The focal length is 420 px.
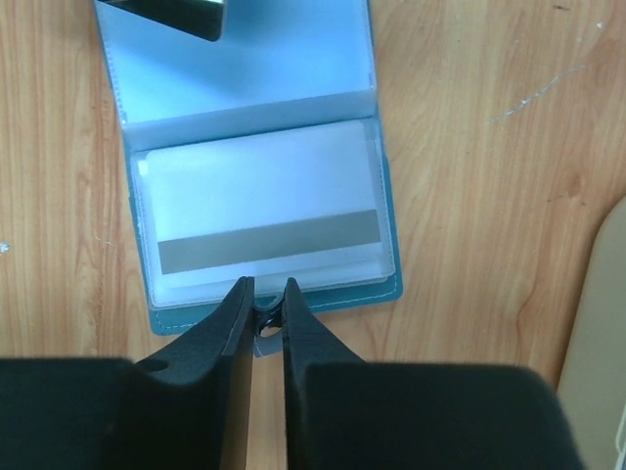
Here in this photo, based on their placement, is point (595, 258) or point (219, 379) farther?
point (595, 258)

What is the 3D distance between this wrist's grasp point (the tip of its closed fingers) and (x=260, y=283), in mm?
16

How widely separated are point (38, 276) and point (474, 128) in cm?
19.6

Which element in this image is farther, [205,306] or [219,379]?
[205,306]

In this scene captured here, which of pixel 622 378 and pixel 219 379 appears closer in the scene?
pixel 219 379

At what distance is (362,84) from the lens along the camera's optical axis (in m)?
0.16

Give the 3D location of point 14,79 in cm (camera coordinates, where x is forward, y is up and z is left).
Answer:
(15.9, 6.2, 12.0)

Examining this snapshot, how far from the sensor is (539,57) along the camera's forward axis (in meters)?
0.17

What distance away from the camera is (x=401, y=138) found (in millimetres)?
175

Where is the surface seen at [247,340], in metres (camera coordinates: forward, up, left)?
(0.089, -0.022, 0.014)

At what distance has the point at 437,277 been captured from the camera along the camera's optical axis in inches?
7.41

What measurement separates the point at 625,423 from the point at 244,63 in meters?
0.19

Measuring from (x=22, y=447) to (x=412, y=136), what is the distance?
169mm

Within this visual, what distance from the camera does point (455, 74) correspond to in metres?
0.17

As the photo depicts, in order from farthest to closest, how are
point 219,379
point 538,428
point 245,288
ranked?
point 245,288, point 219,379, point 538,428

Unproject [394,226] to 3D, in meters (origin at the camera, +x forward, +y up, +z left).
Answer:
(0.179, 0.003, -0.034)

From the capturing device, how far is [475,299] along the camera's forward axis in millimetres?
191

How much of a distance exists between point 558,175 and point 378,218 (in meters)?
0.08

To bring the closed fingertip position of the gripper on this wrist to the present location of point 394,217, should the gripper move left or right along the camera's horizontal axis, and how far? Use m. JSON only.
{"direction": "right", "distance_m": 0.050}

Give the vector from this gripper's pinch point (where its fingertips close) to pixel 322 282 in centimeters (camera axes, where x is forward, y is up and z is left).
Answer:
(1.8, 0.0, -1.9)

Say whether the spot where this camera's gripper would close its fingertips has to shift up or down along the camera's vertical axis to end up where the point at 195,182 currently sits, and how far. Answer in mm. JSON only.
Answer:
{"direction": "up", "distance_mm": 39}

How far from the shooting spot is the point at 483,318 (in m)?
0.19

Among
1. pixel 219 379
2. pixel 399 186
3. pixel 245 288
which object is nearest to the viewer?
pixel 219 379

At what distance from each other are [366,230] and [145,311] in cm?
10.2

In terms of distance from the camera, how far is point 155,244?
0.16 metres

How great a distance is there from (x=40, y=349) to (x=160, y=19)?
15.4 cm

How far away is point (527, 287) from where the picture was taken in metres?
0.19
